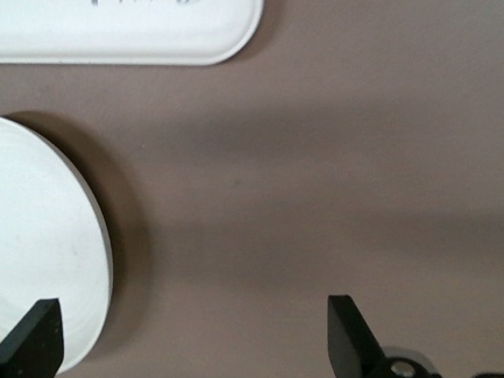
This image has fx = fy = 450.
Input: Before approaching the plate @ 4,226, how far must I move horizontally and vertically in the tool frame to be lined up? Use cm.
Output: left by 15.6 centimeters, then down by 2.5 centimeters
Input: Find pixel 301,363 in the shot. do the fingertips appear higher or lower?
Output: higher
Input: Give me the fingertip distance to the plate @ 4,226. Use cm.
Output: roughly 23.7 centimeters
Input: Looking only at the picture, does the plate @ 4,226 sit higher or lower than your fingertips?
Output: higher
